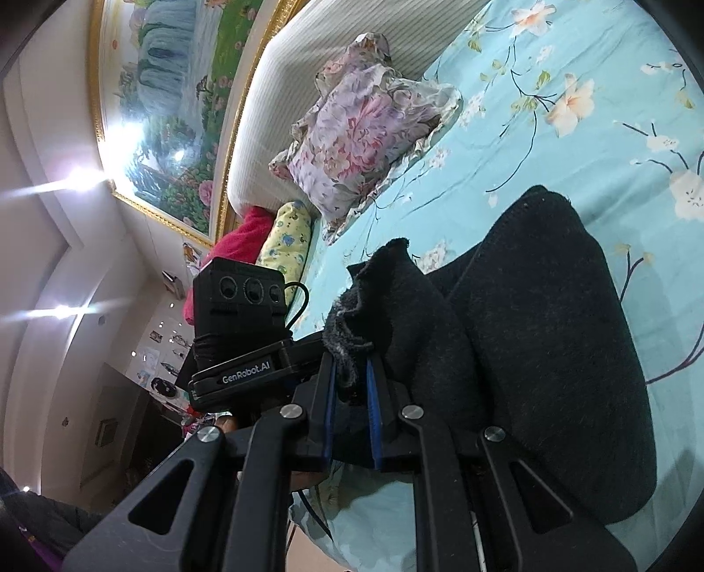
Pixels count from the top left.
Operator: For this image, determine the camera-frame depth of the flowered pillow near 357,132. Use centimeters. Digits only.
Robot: 43
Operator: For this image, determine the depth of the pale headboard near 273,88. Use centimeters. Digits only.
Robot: 47
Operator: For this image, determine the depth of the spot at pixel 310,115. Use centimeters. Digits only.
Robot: 48
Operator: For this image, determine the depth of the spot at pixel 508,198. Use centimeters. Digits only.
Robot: 17
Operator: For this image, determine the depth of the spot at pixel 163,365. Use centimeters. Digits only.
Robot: 245
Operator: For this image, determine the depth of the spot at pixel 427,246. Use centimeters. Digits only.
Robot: 27
